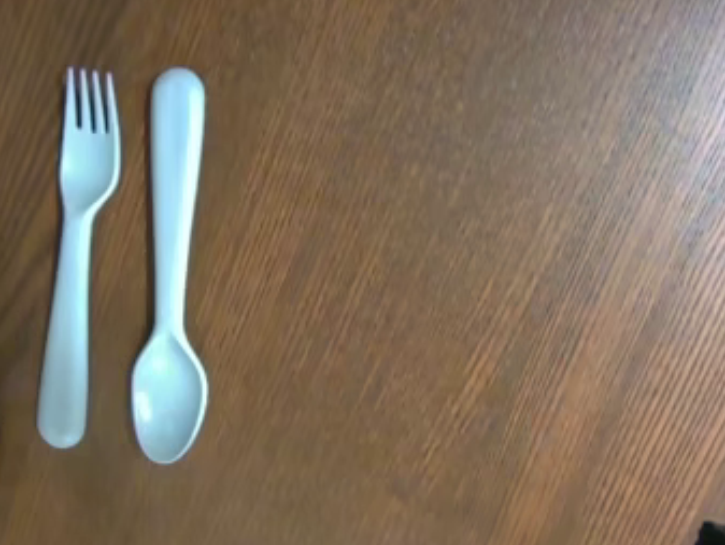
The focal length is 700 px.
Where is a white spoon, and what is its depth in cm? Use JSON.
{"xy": [168, 375], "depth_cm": 29.5}
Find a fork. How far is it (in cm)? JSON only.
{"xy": [89, 173], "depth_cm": 28.8}
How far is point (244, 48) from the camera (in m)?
0.278
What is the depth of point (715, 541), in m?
0.089
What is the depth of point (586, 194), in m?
0.270
